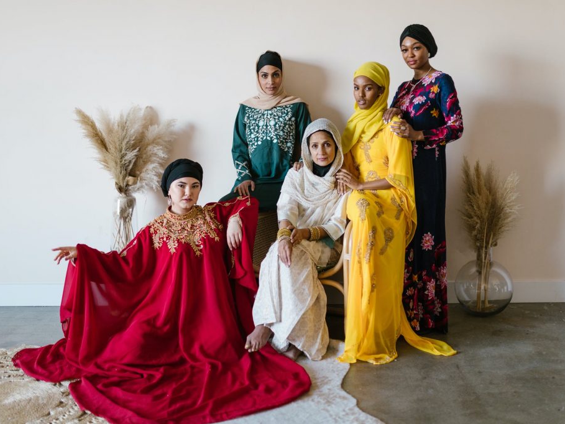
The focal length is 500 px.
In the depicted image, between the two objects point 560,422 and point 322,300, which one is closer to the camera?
point 560,422

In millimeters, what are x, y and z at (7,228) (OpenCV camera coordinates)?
(-1974, 119, 3629)

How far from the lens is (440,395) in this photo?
2.12 m

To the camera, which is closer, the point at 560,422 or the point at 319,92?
the point at 560,422

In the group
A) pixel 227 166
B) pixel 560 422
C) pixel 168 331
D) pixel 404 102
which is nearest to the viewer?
pixel 560 422

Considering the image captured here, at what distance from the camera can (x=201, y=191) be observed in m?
3.52

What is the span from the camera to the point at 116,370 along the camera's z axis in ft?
7.43

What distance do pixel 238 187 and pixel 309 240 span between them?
67cm

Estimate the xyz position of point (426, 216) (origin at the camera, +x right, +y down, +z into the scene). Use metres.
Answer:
(0.83, 0.02, 2.87)

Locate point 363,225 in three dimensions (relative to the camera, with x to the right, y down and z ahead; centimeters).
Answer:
(41, 7, 253)

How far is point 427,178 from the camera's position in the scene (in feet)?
9.41

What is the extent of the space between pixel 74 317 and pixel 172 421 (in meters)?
0.84

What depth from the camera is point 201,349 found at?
94.1 inches

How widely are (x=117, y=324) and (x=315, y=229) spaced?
1115 mm

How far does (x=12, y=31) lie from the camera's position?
137 inches

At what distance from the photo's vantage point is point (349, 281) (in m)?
2.57

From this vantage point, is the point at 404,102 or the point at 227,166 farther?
the point at 227,166

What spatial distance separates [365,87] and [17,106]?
7.96 ft

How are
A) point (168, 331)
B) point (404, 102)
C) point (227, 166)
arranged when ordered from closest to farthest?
1. point (168, 331)
2. point (404, 102)
3. point (227, 166)

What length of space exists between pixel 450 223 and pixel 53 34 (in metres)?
3.02

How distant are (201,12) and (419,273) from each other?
221 cm

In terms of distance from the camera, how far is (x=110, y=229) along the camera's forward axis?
3.47 meters

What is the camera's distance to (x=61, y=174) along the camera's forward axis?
3.56 metres
